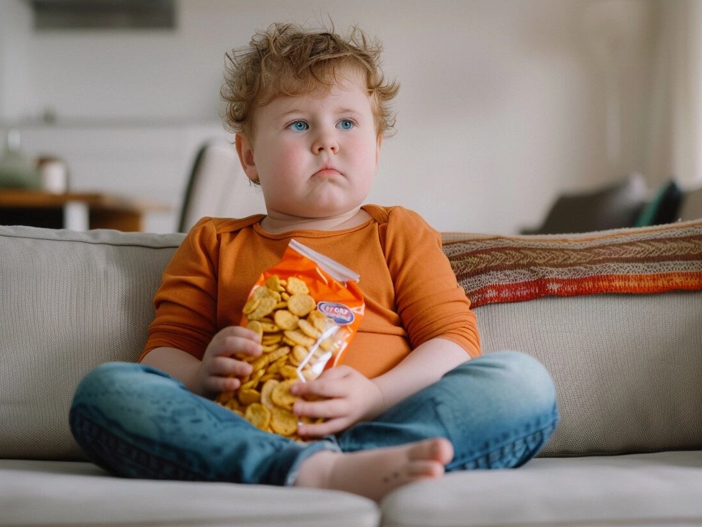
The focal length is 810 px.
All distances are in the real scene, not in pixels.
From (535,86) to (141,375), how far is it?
210 inches

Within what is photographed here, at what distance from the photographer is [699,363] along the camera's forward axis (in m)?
1.20

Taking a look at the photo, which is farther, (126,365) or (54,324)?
(54,324)

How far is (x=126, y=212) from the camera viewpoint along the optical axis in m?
3.61

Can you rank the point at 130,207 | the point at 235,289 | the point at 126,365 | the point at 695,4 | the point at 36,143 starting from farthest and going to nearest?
1. the point at 36,143
2. the point at 695,4
3. the point at 130,207
4. the point at 235,289
5. the point at 126,365

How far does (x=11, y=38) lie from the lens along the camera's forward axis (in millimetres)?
5844

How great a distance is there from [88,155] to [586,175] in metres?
3.55

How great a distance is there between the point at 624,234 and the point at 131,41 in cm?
541

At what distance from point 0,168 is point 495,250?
2.68 metres

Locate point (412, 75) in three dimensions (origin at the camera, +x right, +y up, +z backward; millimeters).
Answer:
(447, 1360, -5895)

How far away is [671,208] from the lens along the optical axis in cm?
240

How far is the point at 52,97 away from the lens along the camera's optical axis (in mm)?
6057

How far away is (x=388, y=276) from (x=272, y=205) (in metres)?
0.21

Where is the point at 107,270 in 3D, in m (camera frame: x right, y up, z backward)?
(-0.38, -0.01, -1.27)

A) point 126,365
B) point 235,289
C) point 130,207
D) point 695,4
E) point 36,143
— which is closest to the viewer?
point 126,365

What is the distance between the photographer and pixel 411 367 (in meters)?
1.05

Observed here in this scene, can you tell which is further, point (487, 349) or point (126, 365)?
point (487, 349)

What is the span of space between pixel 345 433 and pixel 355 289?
0.19 meters

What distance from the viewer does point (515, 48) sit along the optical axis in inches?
231

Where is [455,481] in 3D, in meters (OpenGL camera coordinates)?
(0.11, -0.22, -0.84)

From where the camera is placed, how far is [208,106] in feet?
19.8

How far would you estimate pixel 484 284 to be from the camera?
4.15 feet

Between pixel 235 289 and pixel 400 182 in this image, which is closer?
pixel 235 289
